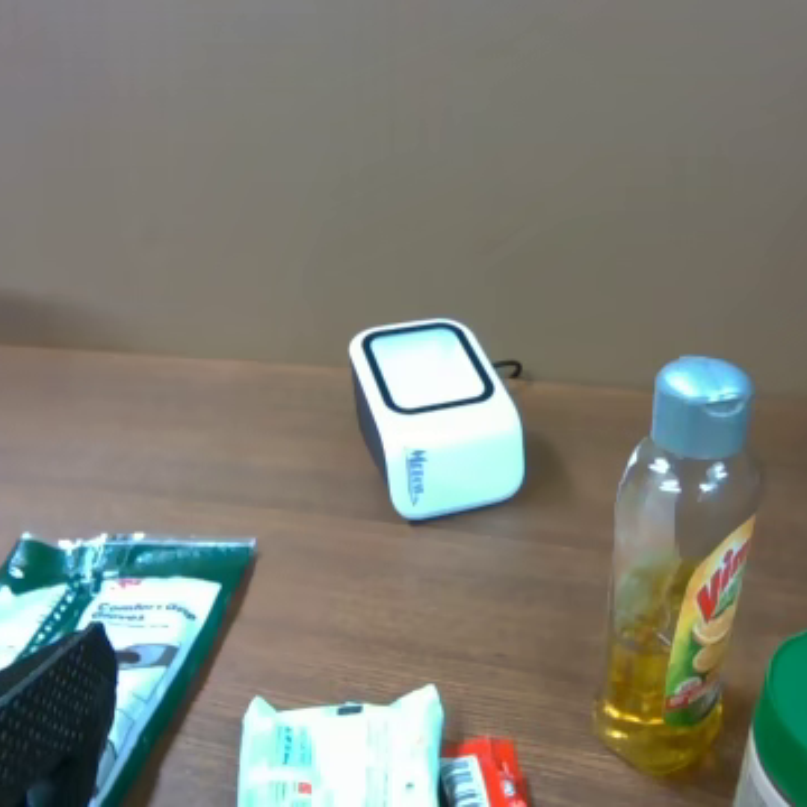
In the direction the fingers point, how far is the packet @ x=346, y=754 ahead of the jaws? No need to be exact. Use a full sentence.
Ignoring sideways offset, the packet @ x=346, y=754 is ahead of the fingertips along the gripper's axis by 0.12 meters.

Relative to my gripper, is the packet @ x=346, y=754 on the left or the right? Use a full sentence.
Relative to the end effector, the packet @ x=346, y=754 falls on the left.

